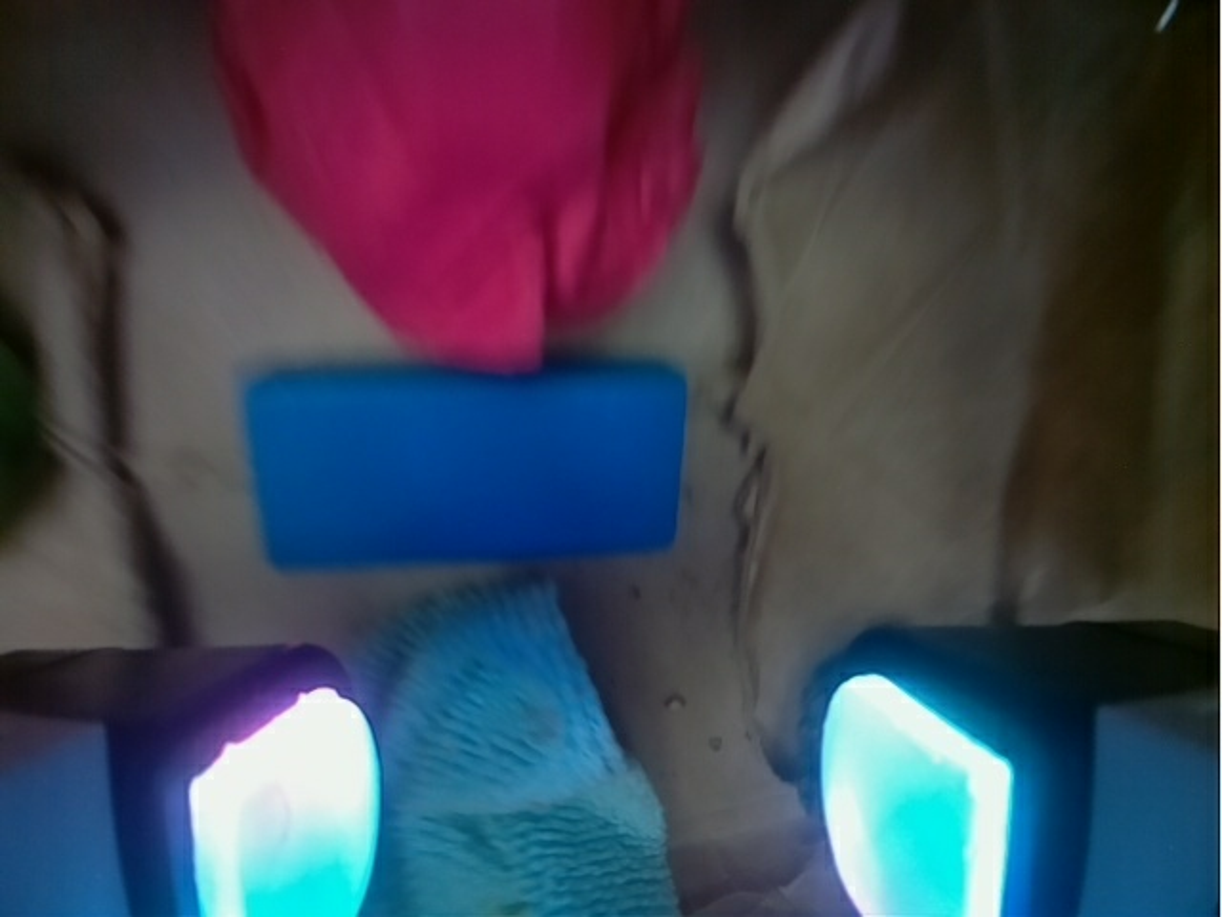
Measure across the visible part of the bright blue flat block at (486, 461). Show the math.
Actual size ≈ 6.1 cm
Edge pixels: (252, 469), (682, 456)
Size in the image = sqrt((682 - 252)^2 + (469 - 456)^2) = 430 px
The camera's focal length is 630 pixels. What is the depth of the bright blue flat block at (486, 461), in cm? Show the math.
Depth = focal length * actual size / size in the image = 630 * 6.1 / 430 = 8.9 cm
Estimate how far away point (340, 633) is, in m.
0.107
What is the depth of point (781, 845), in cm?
12.6
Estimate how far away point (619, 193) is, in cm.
6.8
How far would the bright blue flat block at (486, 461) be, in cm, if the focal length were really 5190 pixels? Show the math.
Depth = focal length * actual size / size in the image = 5190 * 6.1 / 430 = 73.6 cm
